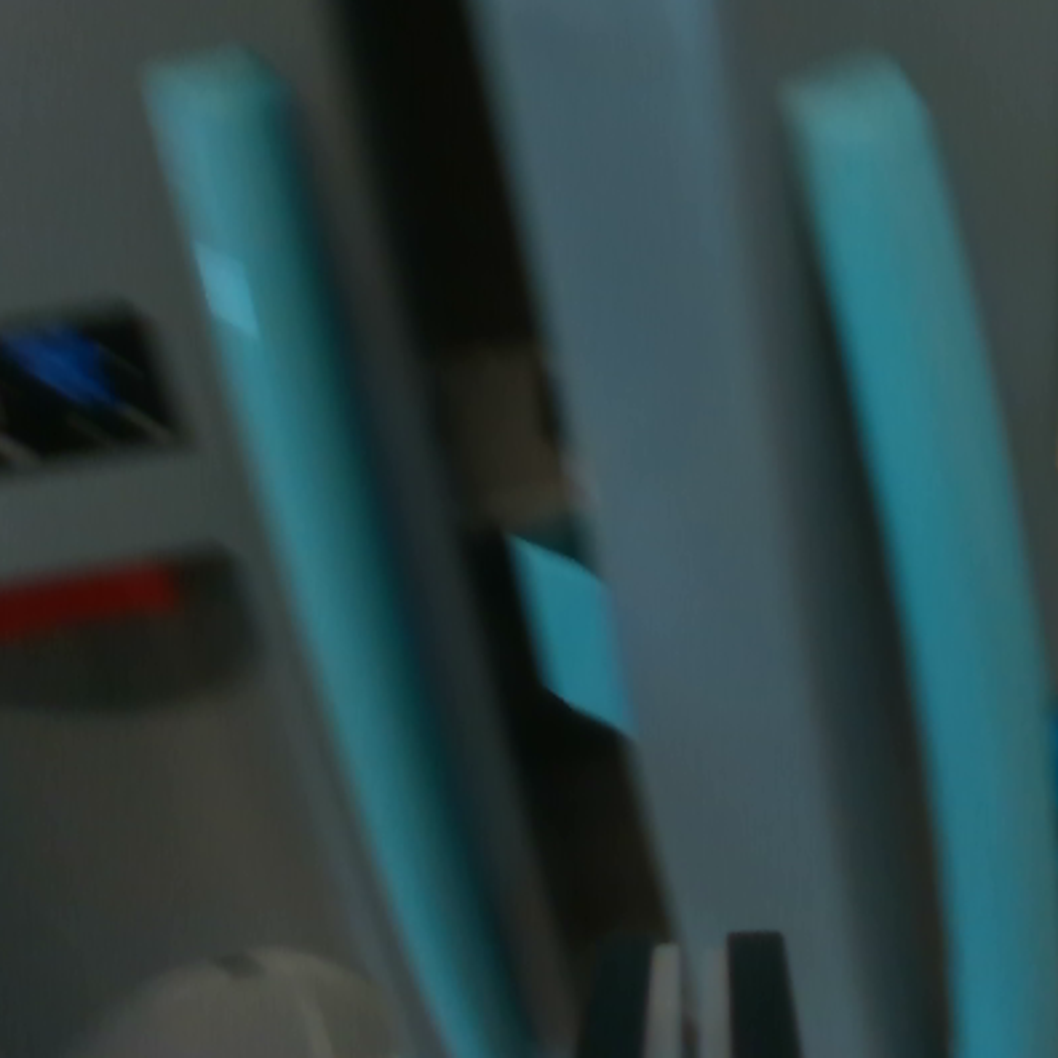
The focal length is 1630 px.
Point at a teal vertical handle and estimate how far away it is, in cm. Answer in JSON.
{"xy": [885, 231], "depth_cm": 21.8}
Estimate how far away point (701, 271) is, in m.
0.22
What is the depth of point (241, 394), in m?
0.29
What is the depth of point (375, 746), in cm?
32.2
